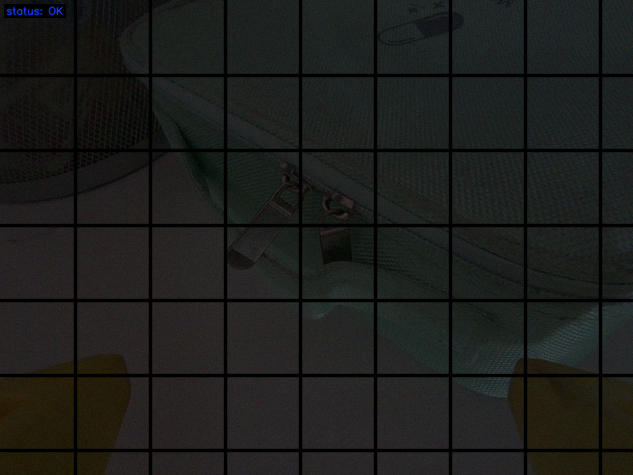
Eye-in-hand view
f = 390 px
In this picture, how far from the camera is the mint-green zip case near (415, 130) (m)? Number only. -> 0.116
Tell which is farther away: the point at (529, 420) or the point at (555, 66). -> point at (555, 66)
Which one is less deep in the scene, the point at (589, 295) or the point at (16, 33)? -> point at (589, 295)
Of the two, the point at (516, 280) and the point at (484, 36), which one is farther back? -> point at (484, 36)
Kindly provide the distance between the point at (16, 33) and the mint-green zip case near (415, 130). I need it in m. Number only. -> 0.198
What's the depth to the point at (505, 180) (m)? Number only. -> 0.098
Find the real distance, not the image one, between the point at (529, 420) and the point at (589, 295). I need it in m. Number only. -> 0.031
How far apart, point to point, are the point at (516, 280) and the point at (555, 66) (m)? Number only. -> 0.088
